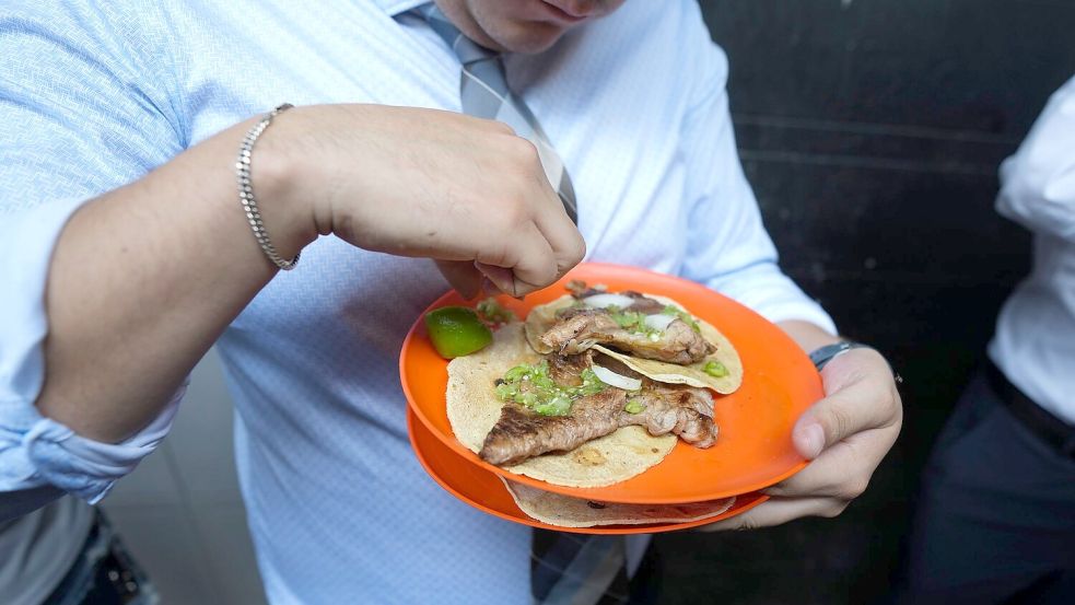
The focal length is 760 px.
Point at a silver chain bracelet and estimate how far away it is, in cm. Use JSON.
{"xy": [248, 188], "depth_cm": 31.7}
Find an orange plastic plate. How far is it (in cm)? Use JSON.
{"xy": [685, 466], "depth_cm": 40.2}
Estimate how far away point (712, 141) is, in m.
0.59
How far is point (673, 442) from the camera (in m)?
0.42
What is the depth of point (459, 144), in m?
0.35
